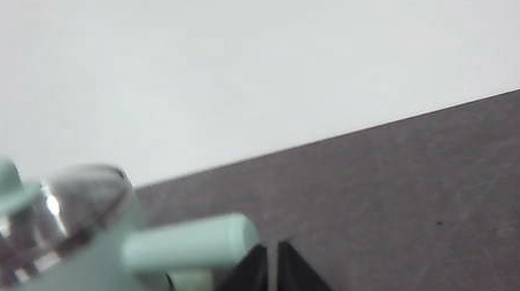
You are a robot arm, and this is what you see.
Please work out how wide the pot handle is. 29 millimetres
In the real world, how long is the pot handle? 89 millimetres
